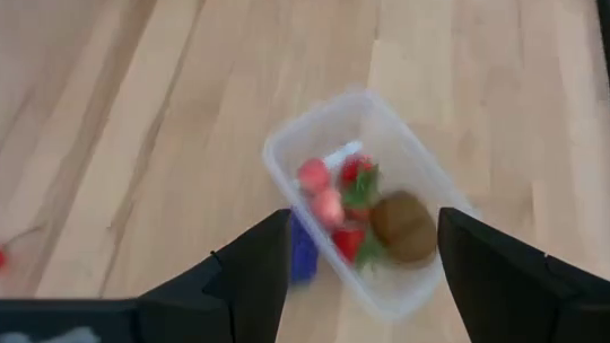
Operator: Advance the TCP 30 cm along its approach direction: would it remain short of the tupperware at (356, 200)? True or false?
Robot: False.
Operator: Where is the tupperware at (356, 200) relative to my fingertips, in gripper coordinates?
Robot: Right: 1.2 cm; down: 8.5 cm; forward: 18.4 cm.
